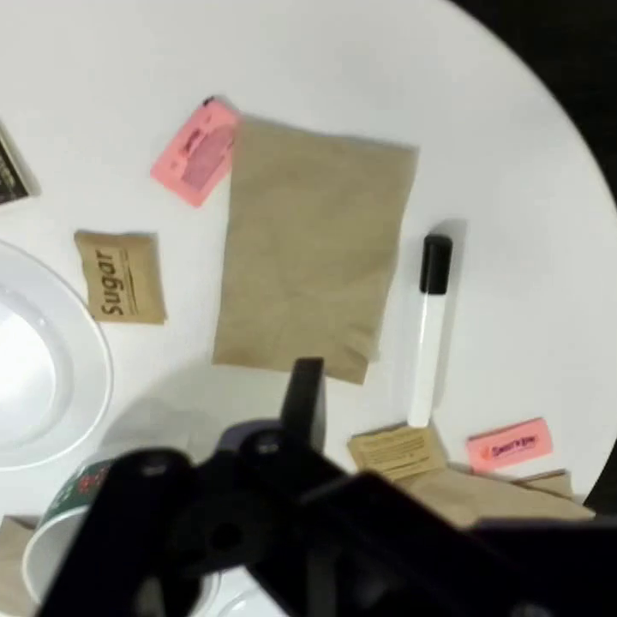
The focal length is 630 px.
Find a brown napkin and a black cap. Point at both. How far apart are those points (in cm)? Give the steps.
Brown napkin: pixel (321, 185), depth ≈ 37.6 cm
Black cap: pixel (435, 242), depth ≈ 38.5 cm
Difference across the image ≈ 7.7 cm
Depth difference = 38.5 - 37.6 = 0.9 cm
Straight-line distance = sqrt(difference across the image^2 + depth difference^2) = sqrt(7.7^2 + 0.9^2) = 7.8 cm
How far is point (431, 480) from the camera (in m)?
0.48
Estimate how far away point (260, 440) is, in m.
0.12
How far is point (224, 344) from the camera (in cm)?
41.3
